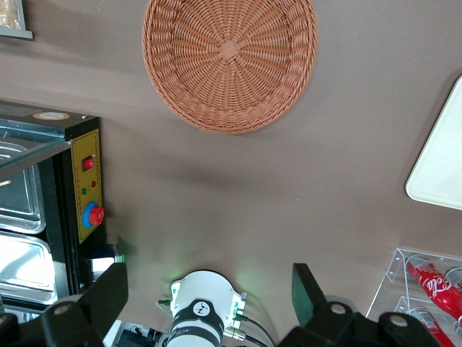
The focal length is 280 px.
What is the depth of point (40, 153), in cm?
43.4
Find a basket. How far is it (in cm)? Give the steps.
Location: (229, 63)
Opposite edges: (146, 67), (313, 67)
Size in the image = 313 - 146 = 167 px
Physical size ~ 29.1 cm
Depth = focal length * physical size / size in the image = 280 * 29.1 / 167 = 48.8 cm
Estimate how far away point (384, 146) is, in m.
0.561
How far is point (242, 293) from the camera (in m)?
0.751
